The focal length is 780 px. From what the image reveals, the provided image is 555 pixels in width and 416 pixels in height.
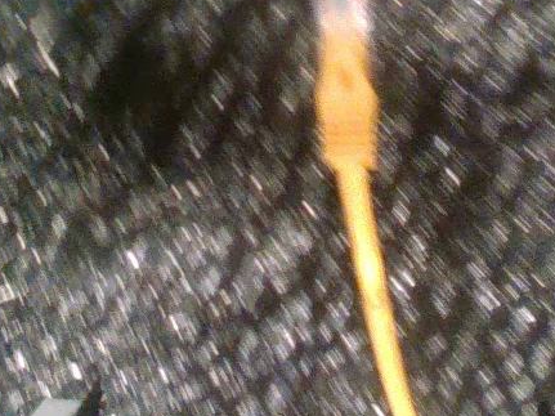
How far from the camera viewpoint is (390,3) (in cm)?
17.6

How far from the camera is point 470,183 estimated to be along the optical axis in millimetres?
195

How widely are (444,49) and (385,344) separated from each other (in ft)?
0.260

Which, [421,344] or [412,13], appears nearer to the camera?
[412,13]

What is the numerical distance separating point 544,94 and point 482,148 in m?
0.020

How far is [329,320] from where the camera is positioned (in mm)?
204

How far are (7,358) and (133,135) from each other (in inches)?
2.49

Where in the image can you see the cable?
(356,240)

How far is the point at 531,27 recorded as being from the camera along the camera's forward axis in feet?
0.600

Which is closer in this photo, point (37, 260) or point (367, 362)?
point (37, 260)

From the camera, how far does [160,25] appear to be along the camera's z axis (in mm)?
170

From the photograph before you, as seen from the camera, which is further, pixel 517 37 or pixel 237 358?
pixel 237 358

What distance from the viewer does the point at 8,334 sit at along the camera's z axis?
0.190 metres

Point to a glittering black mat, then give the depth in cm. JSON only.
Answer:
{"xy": [135, 305], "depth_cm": 19.3}

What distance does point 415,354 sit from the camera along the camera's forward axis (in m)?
0.212

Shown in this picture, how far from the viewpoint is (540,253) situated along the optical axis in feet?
0.676

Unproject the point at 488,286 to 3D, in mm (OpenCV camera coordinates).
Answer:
(57, 21, 208)

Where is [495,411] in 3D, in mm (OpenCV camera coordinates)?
(63, 59, 224)

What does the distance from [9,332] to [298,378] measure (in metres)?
0.073
